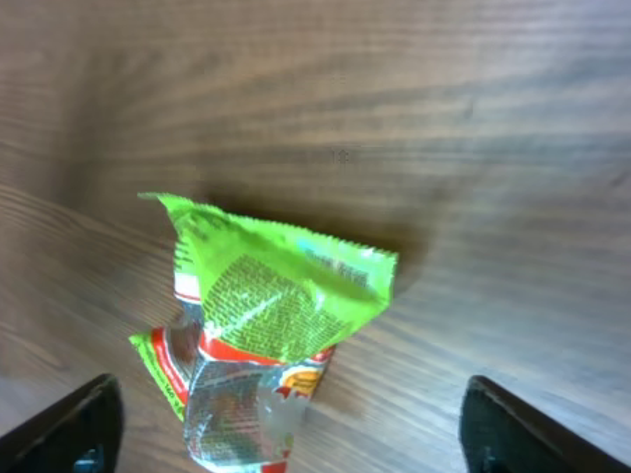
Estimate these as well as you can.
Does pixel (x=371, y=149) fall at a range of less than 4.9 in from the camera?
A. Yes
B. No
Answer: B. No
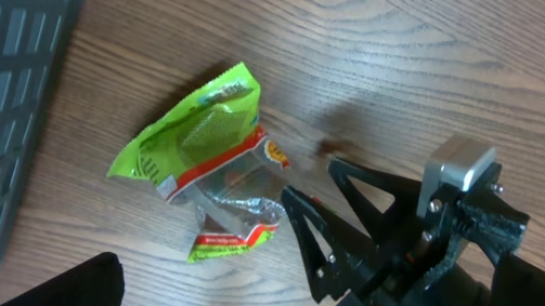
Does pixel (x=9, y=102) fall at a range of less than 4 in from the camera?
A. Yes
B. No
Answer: B. No
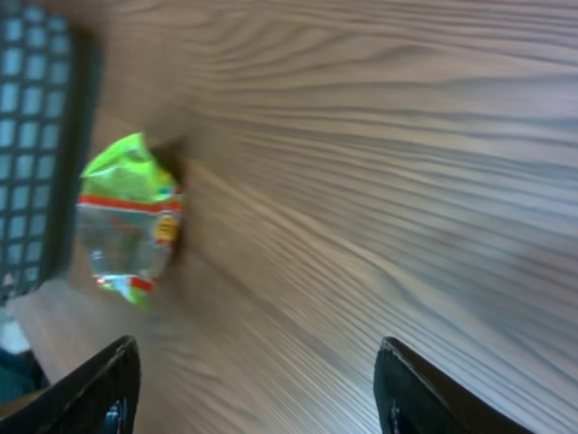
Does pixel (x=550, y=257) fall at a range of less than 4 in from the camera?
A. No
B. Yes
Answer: A. No
